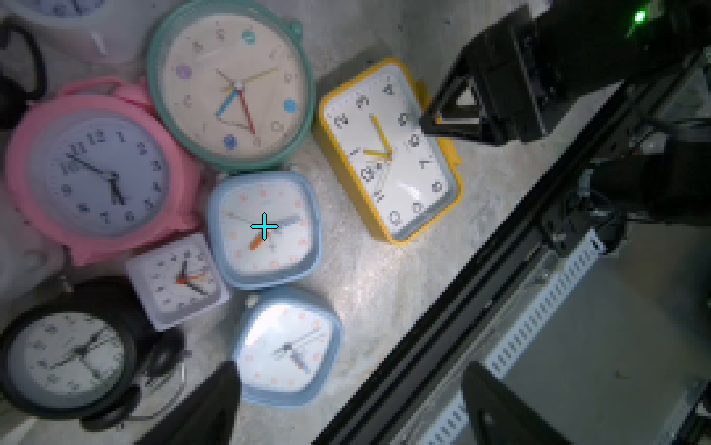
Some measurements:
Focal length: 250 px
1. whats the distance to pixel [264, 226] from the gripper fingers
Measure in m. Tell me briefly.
That's about 0.155 metres.
